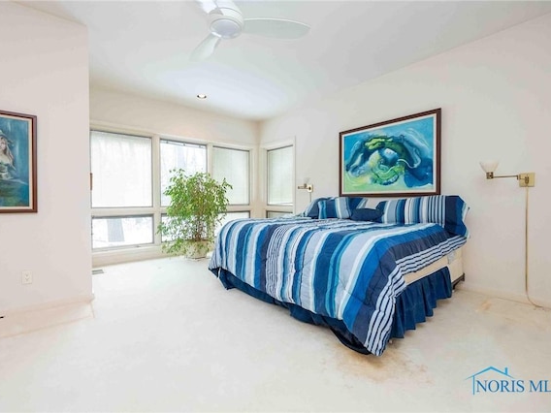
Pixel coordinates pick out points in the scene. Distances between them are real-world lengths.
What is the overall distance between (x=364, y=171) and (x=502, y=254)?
1684 millimetres

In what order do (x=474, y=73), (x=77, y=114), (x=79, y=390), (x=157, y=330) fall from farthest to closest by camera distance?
(x=474, y=73) > (x=77, y=114) > (x=157, y=330) > (x=79, y=390)

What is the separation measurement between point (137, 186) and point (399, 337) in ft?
13.0

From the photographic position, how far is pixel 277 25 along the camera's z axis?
195cm

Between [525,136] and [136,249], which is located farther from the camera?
[136,249]

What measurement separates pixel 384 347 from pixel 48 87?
319 centimetres

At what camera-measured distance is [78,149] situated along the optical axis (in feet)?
7.85

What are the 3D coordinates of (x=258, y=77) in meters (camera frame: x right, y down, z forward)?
(-0.22, -1.63, 3.46)

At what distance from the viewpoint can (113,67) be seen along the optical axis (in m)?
3.12

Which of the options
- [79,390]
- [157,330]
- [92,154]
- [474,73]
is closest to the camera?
[79,390]

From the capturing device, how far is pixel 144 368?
1.53m

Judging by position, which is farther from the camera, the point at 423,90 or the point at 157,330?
the point at 423,90

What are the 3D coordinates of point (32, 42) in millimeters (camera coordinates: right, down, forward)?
(-1985, -1341, 2168)

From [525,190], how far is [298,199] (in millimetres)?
2851

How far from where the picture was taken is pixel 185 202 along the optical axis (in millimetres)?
4108

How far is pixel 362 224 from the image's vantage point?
2.81m

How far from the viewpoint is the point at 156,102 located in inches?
165

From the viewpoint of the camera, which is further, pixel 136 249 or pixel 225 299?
pixel 136 249

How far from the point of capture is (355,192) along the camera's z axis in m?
3.82

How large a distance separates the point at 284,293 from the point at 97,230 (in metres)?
3.15

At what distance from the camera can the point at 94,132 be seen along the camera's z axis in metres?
3.76

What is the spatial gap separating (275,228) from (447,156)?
6.79 ft

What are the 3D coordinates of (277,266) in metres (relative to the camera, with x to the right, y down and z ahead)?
(0.02, 0.49, 2.24)
